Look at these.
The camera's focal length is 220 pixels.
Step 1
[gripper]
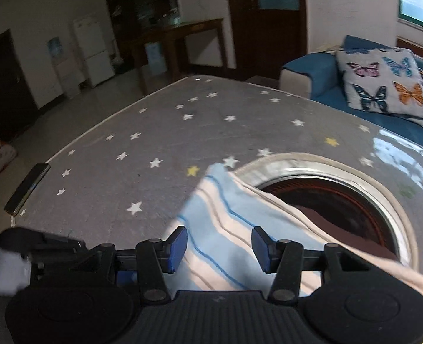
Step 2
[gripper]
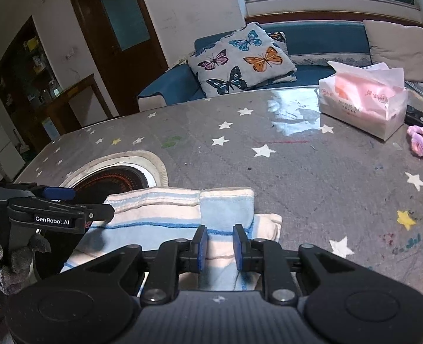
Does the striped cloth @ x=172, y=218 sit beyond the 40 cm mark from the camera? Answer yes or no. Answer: no
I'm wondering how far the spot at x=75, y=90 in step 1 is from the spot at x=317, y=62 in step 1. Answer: about 423.5 cm
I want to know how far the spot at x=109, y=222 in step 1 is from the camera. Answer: about 29.5 cm
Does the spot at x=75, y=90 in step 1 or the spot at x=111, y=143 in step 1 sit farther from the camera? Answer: the spot at x=75, y=90 in step 1
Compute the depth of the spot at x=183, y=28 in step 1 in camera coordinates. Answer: about 173.0 cm
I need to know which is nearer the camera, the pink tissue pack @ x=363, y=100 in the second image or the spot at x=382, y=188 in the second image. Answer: the spot at x=382, y=188 in the second image
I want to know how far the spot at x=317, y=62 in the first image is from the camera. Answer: about 108.0 cm
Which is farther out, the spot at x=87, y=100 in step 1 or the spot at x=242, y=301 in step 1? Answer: the spot at x=87, y=100 in step 1
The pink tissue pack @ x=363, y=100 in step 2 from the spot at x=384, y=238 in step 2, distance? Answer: about 18.0 cm
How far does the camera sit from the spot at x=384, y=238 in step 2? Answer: about 13.6 cm
